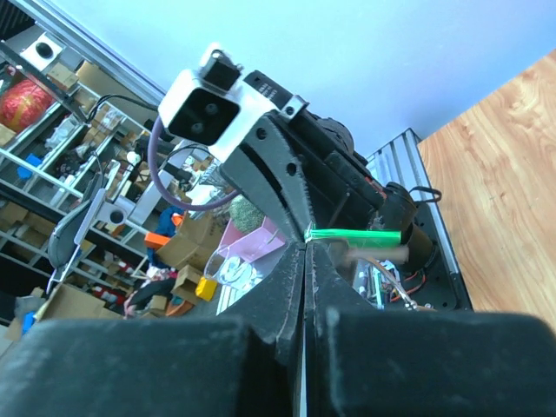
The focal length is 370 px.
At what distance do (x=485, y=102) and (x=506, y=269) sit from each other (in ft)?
1.06

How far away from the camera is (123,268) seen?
4379 millimetres

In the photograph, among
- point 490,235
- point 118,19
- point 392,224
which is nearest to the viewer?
point 392,224

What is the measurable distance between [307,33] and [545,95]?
0.38m

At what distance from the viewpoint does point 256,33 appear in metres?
0.64

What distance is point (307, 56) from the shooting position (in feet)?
2.15

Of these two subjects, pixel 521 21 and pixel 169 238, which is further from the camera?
pixel 169 238

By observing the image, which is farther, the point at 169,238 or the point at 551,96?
the point at 169,238

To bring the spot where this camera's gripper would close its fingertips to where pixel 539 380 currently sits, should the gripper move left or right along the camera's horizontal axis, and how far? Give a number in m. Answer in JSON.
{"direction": "right", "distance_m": 0.016}

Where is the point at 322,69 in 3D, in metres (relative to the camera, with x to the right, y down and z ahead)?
(0.081, -0.252, 0.666)

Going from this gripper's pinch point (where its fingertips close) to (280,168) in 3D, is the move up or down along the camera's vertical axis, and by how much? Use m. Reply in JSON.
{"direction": "up", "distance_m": 0.042}

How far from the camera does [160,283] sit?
10.785 feet

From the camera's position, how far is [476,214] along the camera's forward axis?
494 mm

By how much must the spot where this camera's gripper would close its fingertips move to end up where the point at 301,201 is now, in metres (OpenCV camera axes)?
(0.009, -0.021, 0.071)

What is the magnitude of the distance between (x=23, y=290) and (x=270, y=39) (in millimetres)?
4427

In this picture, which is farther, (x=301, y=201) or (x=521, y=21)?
(x=521, y=21)

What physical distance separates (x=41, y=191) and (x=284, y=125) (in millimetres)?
4652

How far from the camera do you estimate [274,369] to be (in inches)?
1.90

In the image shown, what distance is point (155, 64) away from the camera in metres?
0.70

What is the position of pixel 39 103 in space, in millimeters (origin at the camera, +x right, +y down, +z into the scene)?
(-2528, -1115, 4123)

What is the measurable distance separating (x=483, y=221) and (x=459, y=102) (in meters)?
0.30

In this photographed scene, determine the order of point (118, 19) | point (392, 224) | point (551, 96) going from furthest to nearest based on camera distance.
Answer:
point (118, 19) > point (551, 96) > point (392, 224)

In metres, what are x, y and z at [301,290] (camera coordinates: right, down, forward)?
(0.006, 0.021, 0.097)

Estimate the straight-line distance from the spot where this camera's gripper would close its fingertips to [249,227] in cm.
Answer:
71.4

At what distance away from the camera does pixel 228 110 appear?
0.26 metres

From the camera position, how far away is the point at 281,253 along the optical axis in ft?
2.74

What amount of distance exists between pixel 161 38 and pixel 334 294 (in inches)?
27.12
